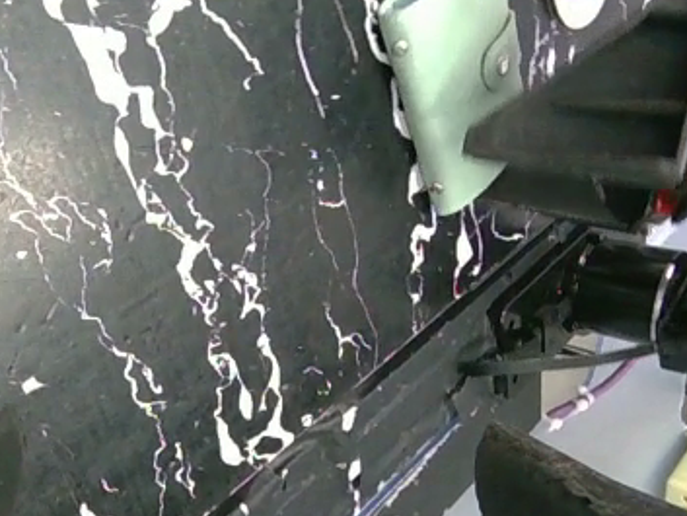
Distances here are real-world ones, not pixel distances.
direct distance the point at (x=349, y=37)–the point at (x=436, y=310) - 154mm
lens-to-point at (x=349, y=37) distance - 325mm
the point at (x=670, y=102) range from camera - 292mm
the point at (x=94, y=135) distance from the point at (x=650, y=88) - 202mm
